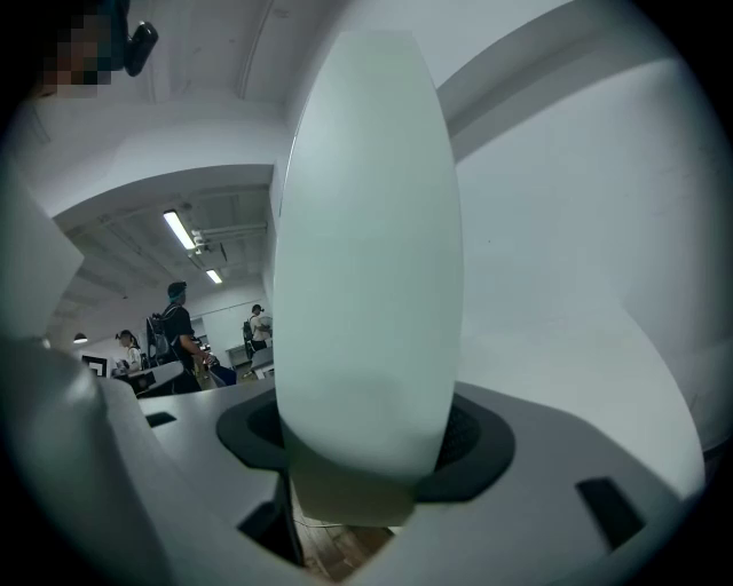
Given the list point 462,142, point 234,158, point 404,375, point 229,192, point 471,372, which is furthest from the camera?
point 229,192

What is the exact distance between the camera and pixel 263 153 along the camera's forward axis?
99.0cm

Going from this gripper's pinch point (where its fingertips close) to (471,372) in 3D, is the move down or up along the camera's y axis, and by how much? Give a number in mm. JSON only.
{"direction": "down", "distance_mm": 284}

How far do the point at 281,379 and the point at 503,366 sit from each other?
2.385 feet

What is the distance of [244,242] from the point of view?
10.995ft

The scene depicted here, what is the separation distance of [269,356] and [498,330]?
1.77m

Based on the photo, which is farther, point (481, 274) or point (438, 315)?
point (481, 274)

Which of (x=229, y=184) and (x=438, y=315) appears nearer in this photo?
(x=438, y=315)

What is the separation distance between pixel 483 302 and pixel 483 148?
0.51 m

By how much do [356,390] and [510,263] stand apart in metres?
0.60

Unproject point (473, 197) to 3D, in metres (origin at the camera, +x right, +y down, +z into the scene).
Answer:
(0.349, -0.301, 0.469)

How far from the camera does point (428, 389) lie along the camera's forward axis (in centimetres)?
5.9

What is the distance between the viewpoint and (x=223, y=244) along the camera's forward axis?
302.0 cm

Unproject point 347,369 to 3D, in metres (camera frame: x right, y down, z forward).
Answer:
(-0.007, 0.029, 0.059)

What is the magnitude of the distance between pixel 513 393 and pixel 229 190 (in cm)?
350.5

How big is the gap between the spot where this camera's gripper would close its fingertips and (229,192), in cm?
316.9

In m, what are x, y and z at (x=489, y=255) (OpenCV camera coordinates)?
(0.399, -0.110, 0.484)

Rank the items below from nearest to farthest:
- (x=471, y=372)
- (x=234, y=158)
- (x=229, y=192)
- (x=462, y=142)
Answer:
(x=462, y=142) < (x=471, y=372) < (x=234, y=158) < (x=229, y=192)

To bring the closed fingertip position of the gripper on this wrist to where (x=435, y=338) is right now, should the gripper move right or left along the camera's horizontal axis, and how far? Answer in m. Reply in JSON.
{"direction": "right", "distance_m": 0.032}

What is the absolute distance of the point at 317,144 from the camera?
6.1 cm

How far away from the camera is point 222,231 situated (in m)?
2.45

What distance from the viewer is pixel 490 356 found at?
0.53 meters

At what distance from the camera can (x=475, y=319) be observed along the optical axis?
0.57 metres

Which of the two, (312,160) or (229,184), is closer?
(312,160)

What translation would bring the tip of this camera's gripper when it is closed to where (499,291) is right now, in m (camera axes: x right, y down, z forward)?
(0.443, -0.048, 0.375)

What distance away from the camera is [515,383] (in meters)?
0.46

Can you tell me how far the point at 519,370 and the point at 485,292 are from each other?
307 mm
